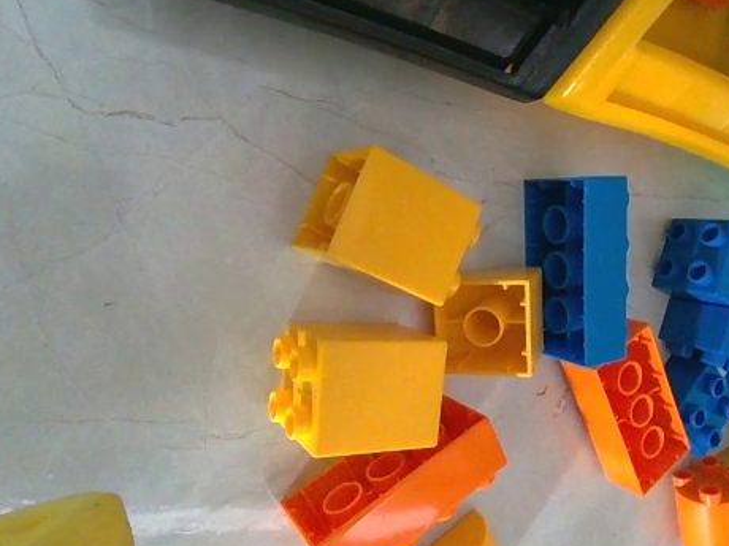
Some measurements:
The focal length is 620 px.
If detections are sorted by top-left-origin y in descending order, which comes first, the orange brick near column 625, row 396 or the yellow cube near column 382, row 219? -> the orange brick
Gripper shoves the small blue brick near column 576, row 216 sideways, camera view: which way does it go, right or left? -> right
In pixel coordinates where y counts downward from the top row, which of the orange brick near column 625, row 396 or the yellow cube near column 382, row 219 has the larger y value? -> the orange brick
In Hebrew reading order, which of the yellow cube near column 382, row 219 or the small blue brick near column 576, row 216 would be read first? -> the small blue brick
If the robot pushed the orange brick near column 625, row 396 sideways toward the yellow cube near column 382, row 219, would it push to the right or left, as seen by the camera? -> left
